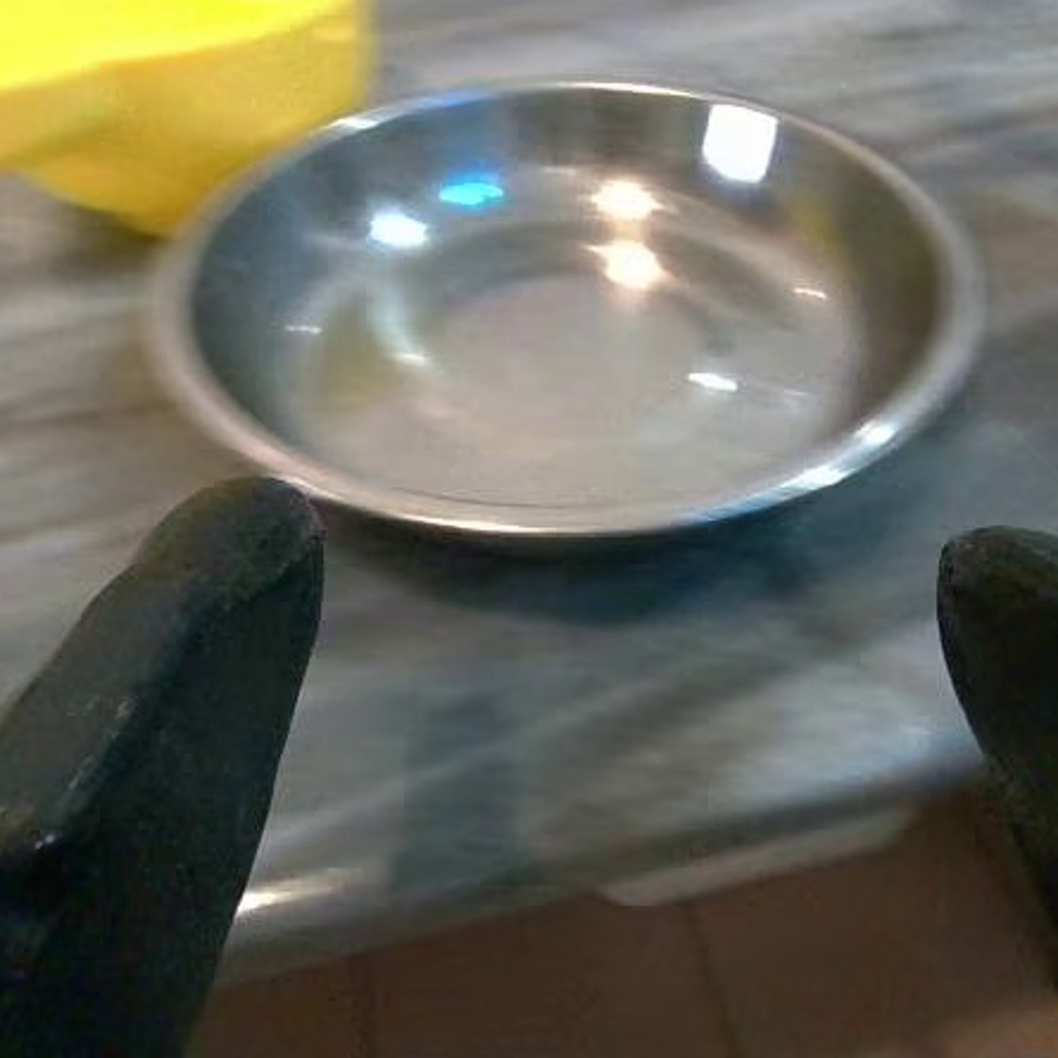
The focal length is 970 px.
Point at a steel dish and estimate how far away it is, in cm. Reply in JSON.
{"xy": [564, 310], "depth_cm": 22.2}
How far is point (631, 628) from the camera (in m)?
0.16
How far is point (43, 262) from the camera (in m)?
0.25
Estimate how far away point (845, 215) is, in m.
0.22
